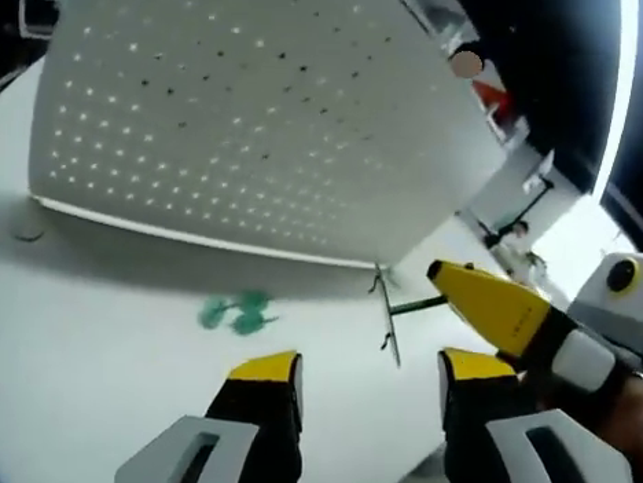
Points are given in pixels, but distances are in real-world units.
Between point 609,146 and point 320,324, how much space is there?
3.85 metres

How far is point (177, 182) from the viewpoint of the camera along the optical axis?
0.29 m

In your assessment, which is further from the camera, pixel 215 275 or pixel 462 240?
pixel 462 240

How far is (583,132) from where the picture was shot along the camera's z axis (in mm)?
2741

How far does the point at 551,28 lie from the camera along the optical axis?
5.356 feet

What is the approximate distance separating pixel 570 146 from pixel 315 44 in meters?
5.29

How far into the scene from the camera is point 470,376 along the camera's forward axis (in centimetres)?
7.5

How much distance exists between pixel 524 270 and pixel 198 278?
12.396 ft

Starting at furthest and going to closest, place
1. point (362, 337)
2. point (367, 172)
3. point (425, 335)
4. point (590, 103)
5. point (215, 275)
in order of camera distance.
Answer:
1. point (590, 103)
2. point (425, 335)
3. point (362, 337)
4. point (367, 172)
5. point (215, 275)

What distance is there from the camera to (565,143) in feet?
11.12

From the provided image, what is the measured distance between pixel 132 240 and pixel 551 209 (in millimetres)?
5666

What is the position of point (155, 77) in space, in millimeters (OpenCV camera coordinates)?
(-152, -135, 196)

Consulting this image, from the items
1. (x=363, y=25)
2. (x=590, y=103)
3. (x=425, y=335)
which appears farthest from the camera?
(x=590, y=103)

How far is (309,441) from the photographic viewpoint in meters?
0.27

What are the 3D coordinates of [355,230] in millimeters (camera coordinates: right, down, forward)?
(57, -19, 496)

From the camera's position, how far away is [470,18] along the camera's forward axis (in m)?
2.45

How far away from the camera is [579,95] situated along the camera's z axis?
218.2 centimetres

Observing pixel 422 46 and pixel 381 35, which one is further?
pixel 422 46

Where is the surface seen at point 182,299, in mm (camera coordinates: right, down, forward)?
(-162, 68, 306)

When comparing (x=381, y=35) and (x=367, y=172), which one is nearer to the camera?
(x=381, y=35)

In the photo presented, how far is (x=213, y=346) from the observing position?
293mm

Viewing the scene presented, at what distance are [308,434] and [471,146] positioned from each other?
49.4 centimetres

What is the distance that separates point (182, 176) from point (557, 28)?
3403mm
